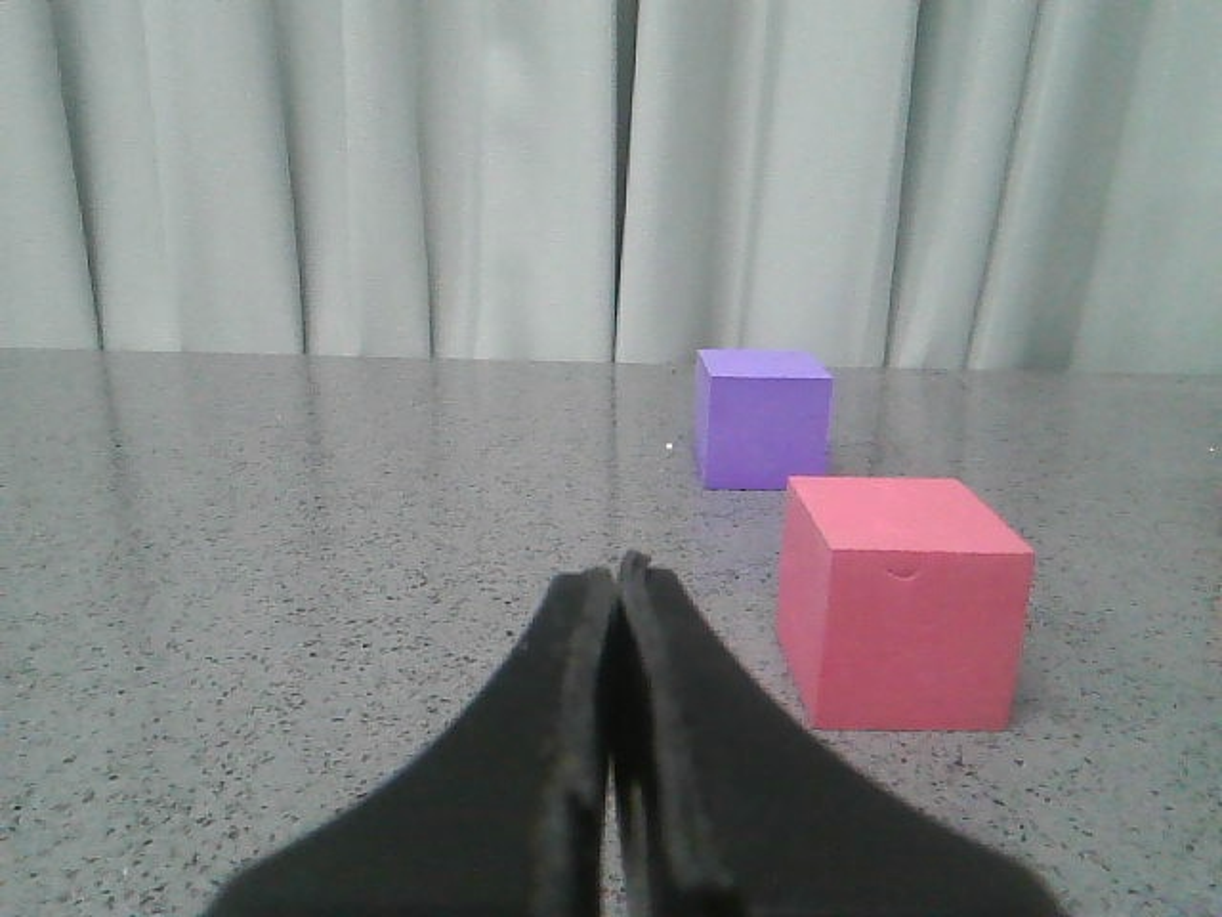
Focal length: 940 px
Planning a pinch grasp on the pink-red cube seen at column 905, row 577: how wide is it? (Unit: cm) About 8.1 cm.
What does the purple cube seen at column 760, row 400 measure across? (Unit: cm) About 6.6 cm.
